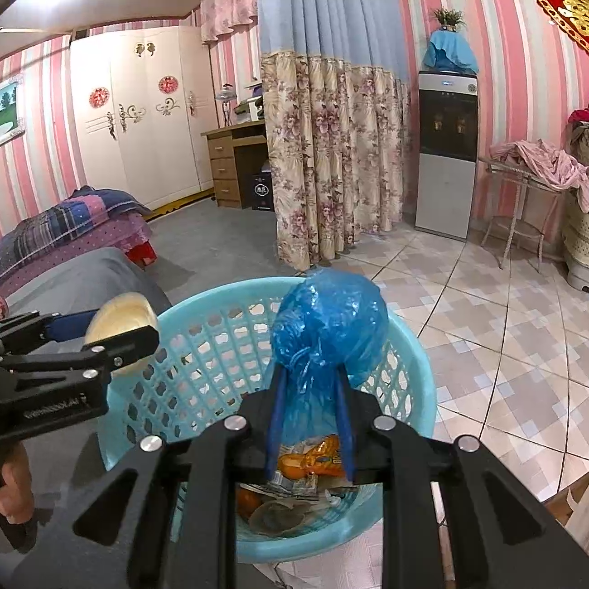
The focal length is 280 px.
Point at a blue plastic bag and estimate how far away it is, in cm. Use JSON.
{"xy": [330, 321], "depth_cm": 11.2}
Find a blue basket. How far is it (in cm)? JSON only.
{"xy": [215, 354], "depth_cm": 29.5}
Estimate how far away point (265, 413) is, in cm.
8.2
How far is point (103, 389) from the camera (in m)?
0.090
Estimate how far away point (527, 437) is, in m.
0.513
